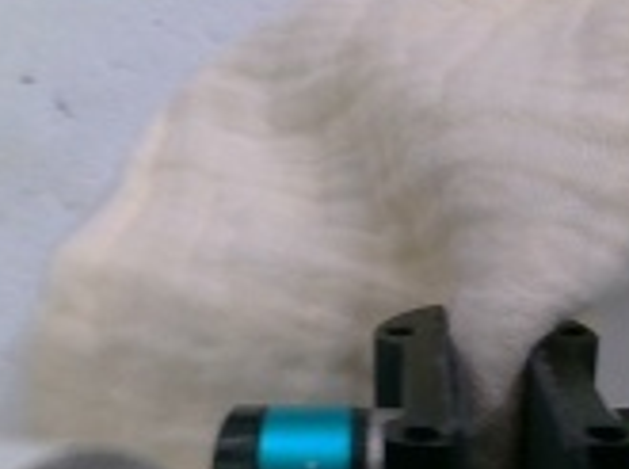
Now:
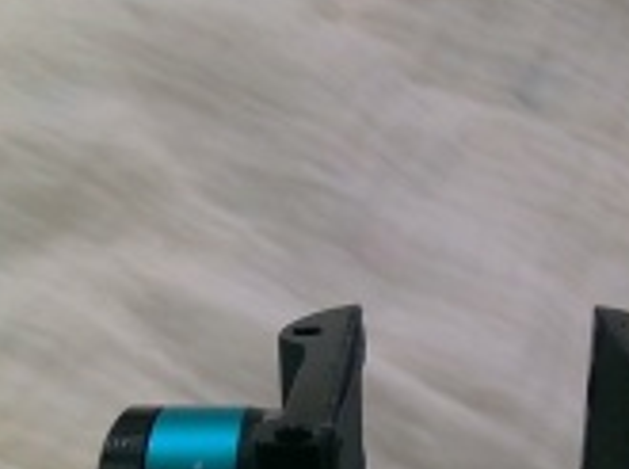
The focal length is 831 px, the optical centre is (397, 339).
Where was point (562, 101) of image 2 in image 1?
out of view
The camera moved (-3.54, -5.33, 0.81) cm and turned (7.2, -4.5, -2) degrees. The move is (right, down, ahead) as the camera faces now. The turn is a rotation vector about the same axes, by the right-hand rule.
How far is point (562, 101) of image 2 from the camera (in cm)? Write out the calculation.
Same point in image 1: out of view, so can't triangulate
Depth ~ 22.1 cm
